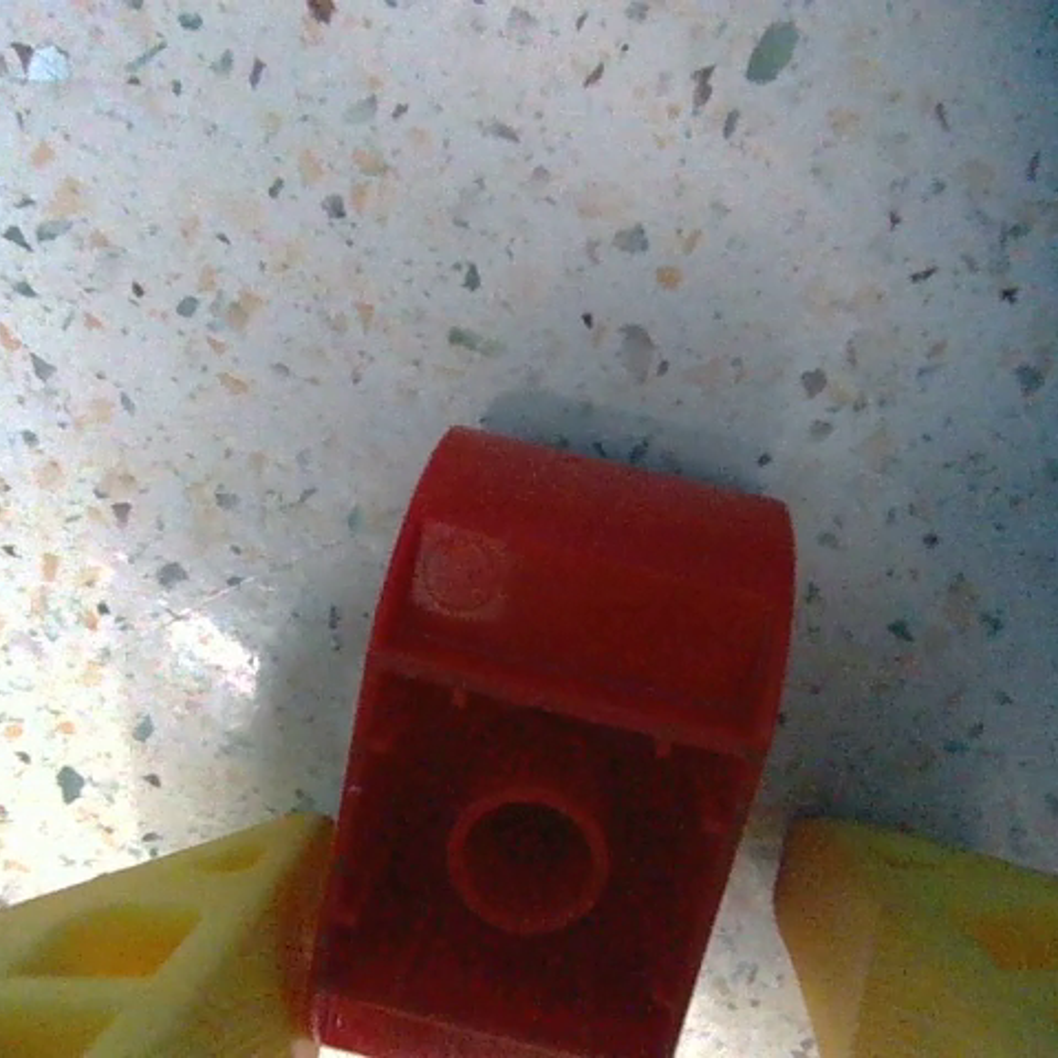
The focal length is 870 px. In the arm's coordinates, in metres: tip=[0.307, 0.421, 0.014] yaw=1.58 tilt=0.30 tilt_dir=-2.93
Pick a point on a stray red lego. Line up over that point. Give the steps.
Stray red lego: at (565, 730)
Where the gripper would land: (567, 858)
Offset right in the image ≈ 0.001 m
Offset up in the image ≈ 0.020 m
Image right, in the arm's axes = (cos(yaw), sin(yaw)) = (cos(1.58), sin(1.58)) = (-0.009, 1.000)
Image up, in the arm's axes = (-sin(yaw), cos(yaw)) = (-1.000, -0.009)
Move = offset right × image right + offset up × image up = 0.001 × (-0.009, 1.000) + 0.020 × (-1.000, -0.009) = (-0.020, 0.001) m
New position = tip + move = (0.307, 0.421) + (-0.020, 0.001) = (0.287, 0.422) m
Length of the move = √((-0.020)² + 0.001²) = 0.02002 m
Lined up before the move (within 0.02 m)? 0.02002 ≥ 0.02, so no
